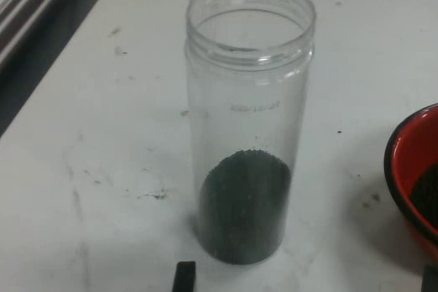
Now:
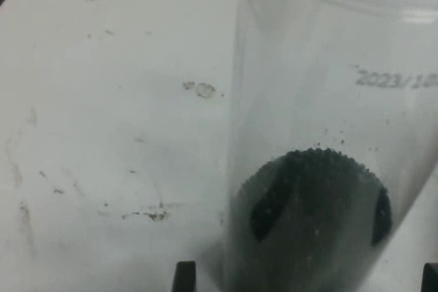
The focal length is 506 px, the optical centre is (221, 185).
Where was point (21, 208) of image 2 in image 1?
[74, 193]
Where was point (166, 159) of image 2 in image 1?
[167, 161]
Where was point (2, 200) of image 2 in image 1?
[61, 188]
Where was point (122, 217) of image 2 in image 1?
[137, 198]
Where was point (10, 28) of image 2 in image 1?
[62, 76]
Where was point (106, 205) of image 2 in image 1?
[127, 190]
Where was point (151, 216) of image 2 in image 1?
[156, 196]
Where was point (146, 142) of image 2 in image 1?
[154, 151]
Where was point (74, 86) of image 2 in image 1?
[106, 114]
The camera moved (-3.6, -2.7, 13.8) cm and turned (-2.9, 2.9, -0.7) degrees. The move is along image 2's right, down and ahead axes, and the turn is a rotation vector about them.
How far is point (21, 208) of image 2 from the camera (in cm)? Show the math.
Same point in image 1: (74, 193)
Lens distortion: small
With the camera's turn undone = (74, 193) rotated by (2.9, -2.9, 0.7) degrees = (46, 165)
Parallax in y = 165 - 208 = -43 px
Pixels from centre = 165 - 185 = -20 px
Depth = (focal length · move down - pixels from centre · move ahead) / parallax = (506 · (-2.7) - (-20) · 13.8) / (-43) = (-1366.2 - (-276)) / (-43) = -1090.2 / (-43) = 25.4 cm
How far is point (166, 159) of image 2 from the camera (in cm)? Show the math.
Same point in image 1: (167, 161)
Lens distortion: small
With the camera's turn undone = (167, 161) rotated by (2.9, -2.9, 0.7) degrees = (141, 134)
Parallax in x = 141 - 166 = -25 px
Pixels from centre = 141 - 221 = -80 px
Depth = (focal length · move right - pixels from centre · move ahead) / parallax = (506 · (-3.6) - (-80) · 13.8) / (-25) = (-1821.6 - (-1104)) / (-25) = -717.6 / (-25) = 28.7 cm
